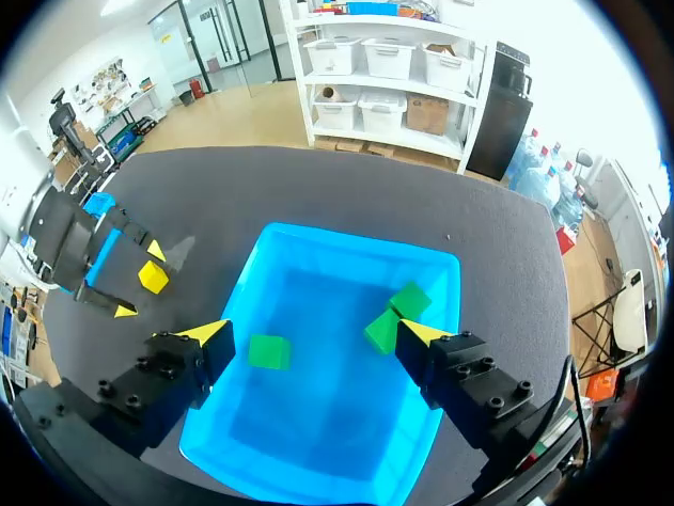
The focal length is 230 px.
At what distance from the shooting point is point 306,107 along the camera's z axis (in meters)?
1.28

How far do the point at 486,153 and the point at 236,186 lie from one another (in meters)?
1.51

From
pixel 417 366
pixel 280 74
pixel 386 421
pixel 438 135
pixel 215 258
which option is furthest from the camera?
pixel 280 74

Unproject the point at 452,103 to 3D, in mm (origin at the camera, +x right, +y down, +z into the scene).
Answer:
(806, -1006, 1137)

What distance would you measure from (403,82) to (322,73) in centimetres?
49.1

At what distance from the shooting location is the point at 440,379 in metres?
0.07

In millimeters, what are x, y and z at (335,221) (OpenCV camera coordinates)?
(-1, -39, 279)

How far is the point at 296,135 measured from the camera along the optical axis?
1.66 metres

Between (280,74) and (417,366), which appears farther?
(280,74)

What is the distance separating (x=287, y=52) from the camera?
6.814 feet

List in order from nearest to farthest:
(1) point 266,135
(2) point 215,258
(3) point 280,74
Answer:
(2) point 215,258 → (1) point 266,135 → (3) point 280,74

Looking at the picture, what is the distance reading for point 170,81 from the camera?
7.976 feet

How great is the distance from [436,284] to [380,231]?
10.6 centimetres

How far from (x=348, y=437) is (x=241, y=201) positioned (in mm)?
331

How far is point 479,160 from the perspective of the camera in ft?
3.98

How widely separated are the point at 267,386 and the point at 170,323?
15.5 centimetres

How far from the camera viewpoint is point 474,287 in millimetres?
221

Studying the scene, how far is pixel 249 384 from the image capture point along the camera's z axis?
0.18m

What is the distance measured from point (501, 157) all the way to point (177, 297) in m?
1.71

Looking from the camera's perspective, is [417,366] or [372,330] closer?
[417,366]

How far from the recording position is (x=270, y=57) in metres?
2.15

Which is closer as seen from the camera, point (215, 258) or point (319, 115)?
point (215, 258)

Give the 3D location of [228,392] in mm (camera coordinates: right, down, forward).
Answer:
(-97, 129, 160)
